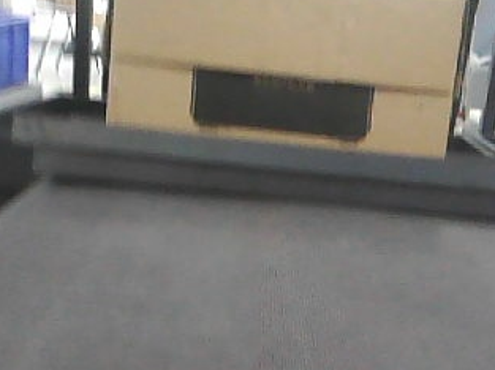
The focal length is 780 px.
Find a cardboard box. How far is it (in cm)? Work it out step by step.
Pixel: (342, 64)
Opposite edges: (111, 41), (452, 75)
Size in the image = sqrt((452 - 111)**2 + (75 - 41)**2) = 343 px
True size ~ 46.5 cm
Distance = focal length * true size / size in the image = 780 * 46.5 / 343 = 105.7 cm
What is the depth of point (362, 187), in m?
1.05
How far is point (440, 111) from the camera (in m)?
1.06
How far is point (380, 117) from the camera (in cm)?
104.9
